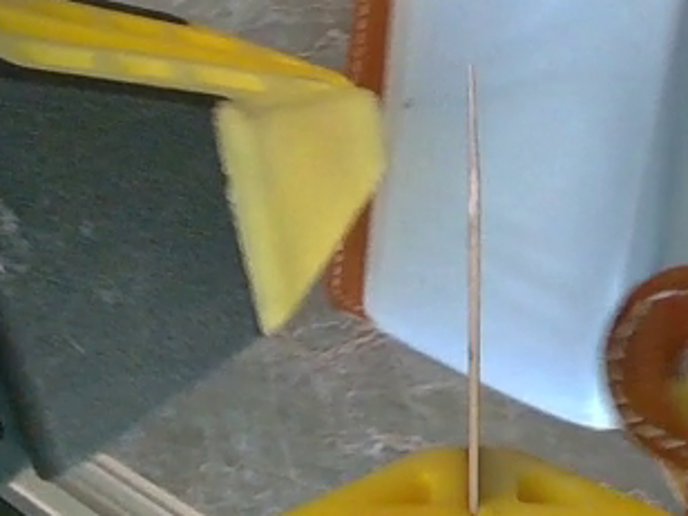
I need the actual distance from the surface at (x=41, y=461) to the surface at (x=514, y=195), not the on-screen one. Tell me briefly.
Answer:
Approximately 8.5cm.
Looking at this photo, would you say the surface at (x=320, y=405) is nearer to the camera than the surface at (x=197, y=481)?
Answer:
Yes.
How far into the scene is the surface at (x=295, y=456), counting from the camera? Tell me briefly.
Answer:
I'd estimate 24.4cm.
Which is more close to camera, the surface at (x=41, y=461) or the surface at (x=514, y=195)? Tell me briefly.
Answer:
Going with the surface at (x=41, y=461).
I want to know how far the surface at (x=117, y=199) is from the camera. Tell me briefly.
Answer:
Roughly 11.7cm.
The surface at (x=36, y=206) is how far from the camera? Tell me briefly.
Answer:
Roughly 11.4cm.
